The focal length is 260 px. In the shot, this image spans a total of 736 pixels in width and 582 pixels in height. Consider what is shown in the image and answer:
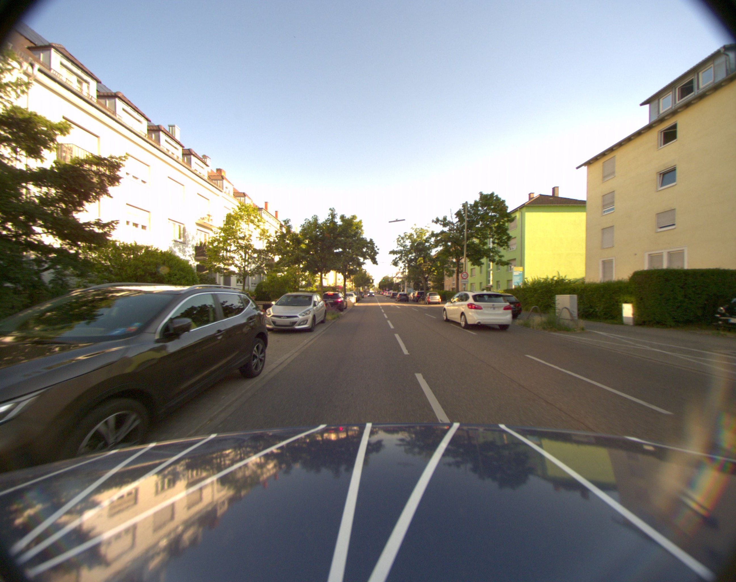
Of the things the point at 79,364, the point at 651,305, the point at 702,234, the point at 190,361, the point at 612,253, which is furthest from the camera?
the point at 612,253

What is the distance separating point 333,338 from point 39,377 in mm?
7402

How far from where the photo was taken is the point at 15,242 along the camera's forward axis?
5.82 m

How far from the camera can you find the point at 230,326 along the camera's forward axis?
3.92m

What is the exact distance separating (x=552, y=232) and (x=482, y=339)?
2982 cm

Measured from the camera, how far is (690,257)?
15111mm

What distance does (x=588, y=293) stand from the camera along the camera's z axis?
13114 millimetres

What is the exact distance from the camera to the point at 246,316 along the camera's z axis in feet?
14.8

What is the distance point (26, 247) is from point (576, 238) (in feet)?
136

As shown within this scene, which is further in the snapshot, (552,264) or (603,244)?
(552,264)

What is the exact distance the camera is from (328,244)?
44.3ft

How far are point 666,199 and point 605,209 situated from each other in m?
4.46

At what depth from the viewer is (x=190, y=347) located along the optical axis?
299 cm

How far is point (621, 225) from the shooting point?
63.4 feet

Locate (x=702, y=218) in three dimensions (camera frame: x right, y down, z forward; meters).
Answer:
(18.72, -4.21, 14.54)

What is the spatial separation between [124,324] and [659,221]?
1037 inches

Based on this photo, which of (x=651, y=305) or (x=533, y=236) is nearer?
(x=651, y=305)

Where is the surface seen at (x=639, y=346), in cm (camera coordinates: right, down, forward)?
(805, 157, 771)

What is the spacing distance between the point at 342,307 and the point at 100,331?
631 inches

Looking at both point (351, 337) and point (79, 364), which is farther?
point (351, 337)

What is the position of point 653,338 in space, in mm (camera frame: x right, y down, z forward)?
(9666, 1499, 8805)

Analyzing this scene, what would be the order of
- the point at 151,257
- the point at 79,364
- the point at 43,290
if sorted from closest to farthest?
the point at 79,364, the point at 43,290, the point at 151,257

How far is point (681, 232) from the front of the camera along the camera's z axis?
15.5 meters
